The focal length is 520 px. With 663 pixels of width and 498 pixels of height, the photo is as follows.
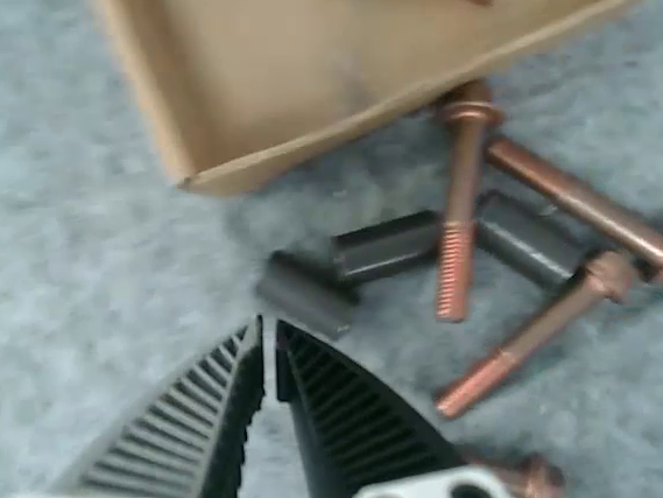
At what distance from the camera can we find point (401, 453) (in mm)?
86

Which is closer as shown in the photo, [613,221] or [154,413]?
[154,413]

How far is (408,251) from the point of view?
0.169 m

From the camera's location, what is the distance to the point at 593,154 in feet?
0.571

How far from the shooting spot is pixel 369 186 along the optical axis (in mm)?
181

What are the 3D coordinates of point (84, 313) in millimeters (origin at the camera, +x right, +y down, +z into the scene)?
(-91, 24, 191)

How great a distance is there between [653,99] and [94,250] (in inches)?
7.71

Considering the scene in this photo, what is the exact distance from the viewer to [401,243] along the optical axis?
6.65 inches

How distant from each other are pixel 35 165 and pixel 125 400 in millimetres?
91

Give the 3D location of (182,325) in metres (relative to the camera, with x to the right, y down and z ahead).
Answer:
(-0.054, 0.028, 0.188)

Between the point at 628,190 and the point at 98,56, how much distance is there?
188mm

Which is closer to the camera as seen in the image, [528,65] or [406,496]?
[406,496]

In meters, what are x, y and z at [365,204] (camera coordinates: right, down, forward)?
(0.012, -0.015, 0.182)

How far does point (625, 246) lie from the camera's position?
167 millimetres

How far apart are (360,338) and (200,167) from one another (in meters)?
0.078

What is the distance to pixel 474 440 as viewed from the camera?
17.9 cm

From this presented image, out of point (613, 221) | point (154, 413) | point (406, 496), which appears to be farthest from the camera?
point (613, 221)

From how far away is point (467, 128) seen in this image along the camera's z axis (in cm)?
17.1

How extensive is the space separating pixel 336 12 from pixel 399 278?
94 millimetres

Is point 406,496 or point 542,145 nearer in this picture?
point 406,496

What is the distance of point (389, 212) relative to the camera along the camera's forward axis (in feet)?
0.594

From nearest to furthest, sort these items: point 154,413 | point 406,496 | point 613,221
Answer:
1. point 406,496
2. point 154,413
3. point 613,221

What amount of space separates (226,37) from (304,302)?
9.7 cm
